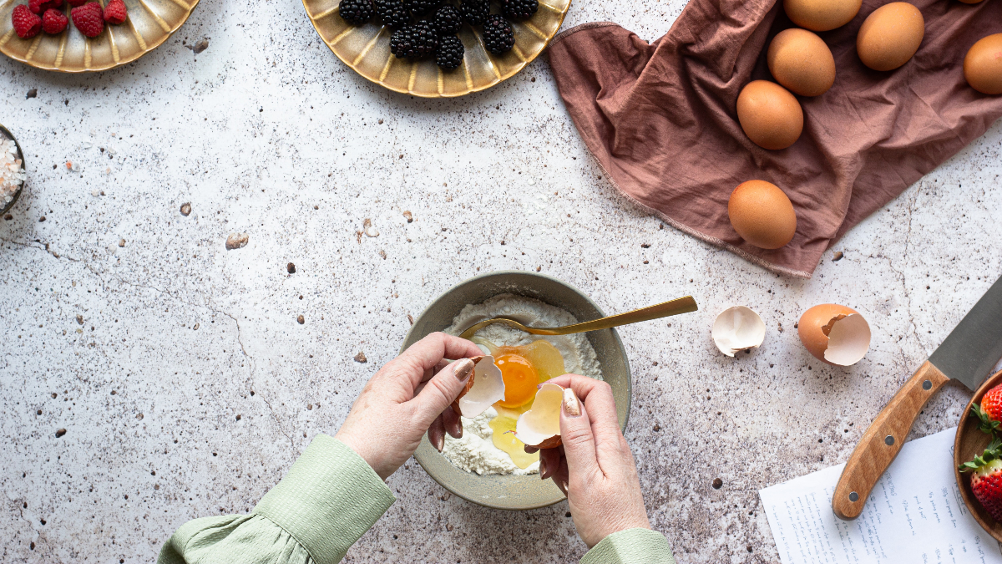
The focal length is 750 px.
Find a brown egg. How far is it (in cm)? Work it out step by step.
Pixel: (761, 214)
Edge pixels: (736, 188), (788, 241)
Size in pixels = √((788 − 736)² + (241 − 188)²) = 74 px
Actual size ≈ 5.8 cm
Distance = focal length × actual size / size in pixels = 750 × 5.8 / 74 = 58.8 cm
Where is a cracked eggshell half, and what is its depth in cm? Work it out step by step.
Pixel: (835, 334)
Edge pixels: (800, 320), (868, 348)
Size in pixels = √((868 − 800)² + (348 − 320)²) = 74 px
Actual size ≈ 5.9 cm
Distance = focal length × actual size / size in pixels = 750 × 5.9 / 74 = 59.8 cm
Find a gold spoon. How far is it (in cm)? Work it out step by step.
Pixel: (597, 322)
Edge pixels: (461, 336), (697, 308)
Size in pixels = √((697 − 461)² + (336 − 308)²) = 238 px
Actual size ≈ 16.5 cm
Distance = focal length × actual size / size in pixels = 750 × 16.5 / 238 = 52.0 cm
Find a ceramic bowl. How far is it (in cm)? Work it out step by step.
Pixel: (551, 296)
Edge pixels: (487, 505), (541, 274)
Size in pixels = √((541 − 487)² + (505 − 274)²) = 237 px
Actual size ≈ 17.8 cm
Distance = focal length × actual size / size in pixels = 750 × 17.8 / 237 = 56.3 cm
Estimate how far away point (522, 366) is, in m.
0.580
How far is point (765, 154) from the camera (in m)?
0.611
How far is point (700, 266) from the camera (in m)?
0.623
